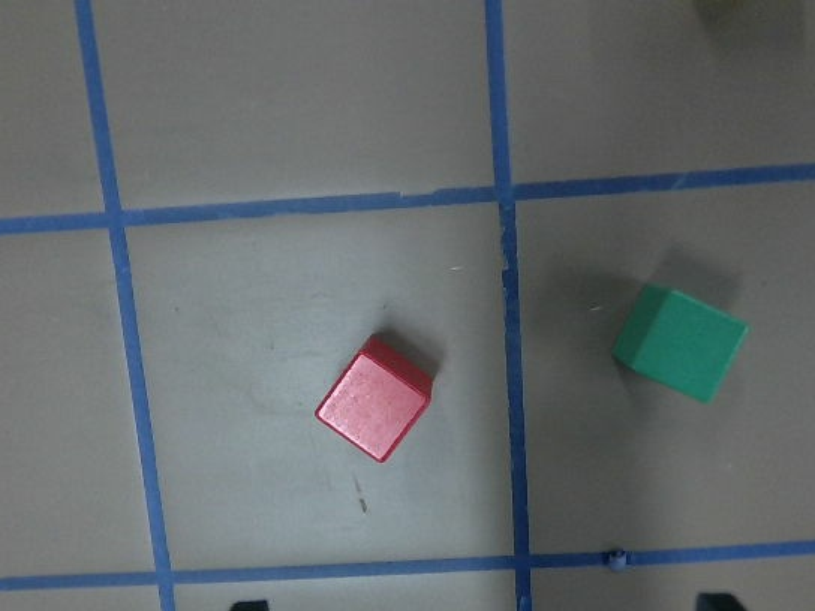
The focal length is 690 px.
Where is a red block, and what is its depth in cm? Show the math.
Position in the image: (381, 393)
Opposite edges: (349, 439), (406, 360)
Apparent span = sqrt((406 - 349)^2 + (439 - 360)^2) = 97 px
Actual span ≈ 5.9 cm
Distance from the camera = focal length * actual span / apparent span = 690 * 5.9 / 97 = 42.0 cm
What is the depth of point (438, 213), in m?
0.420
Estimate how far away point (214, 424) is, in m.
0.449
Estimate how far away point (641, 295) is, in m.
0.418
